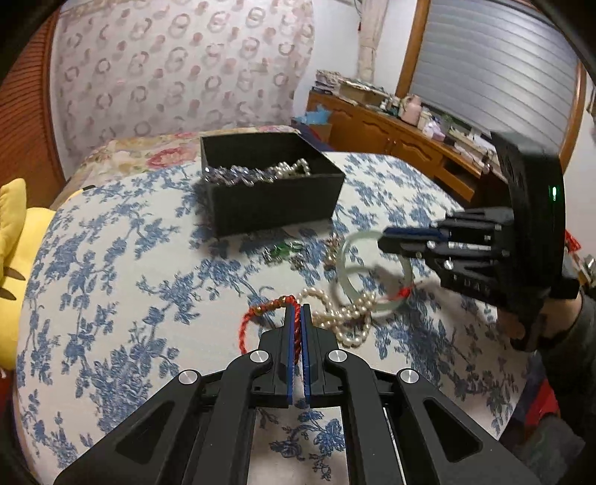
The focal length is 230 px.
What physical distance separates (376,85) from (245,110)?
49.88 inches

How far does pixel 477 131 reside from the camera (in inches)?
44.37

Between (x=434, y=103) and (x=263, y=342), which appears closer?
(x=263, y=342)

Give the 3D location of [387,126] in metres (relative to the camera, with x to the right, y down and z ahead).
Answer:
(0.631, -0.893, 1.342)

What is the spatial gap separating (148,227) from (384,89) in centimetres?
227.0

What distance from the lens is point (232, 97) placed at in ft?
5.358

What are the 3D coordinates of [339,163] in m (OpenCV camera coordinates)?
(0.072, -0.158, 0.373)

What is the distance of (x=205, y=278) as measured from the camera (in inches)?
6.81

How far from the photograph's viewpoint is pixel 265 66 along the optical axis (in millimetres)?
1522

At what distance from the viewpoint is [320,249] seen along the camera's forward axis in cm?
21.8

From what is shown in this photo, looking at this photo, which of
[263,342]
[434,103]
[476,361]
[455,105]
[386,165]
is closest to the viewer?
[263,342]

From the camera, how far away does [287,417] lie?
11.3 cm

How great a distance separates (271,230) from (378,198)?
0.577 ft

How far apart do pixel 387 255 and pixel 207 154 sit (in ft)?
0.792

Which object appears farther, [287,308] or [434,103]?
[434,103]

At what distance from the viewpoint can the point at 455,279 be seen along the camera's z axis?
5.06 inches

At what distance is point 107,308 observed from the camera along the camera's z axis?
0.132 meters
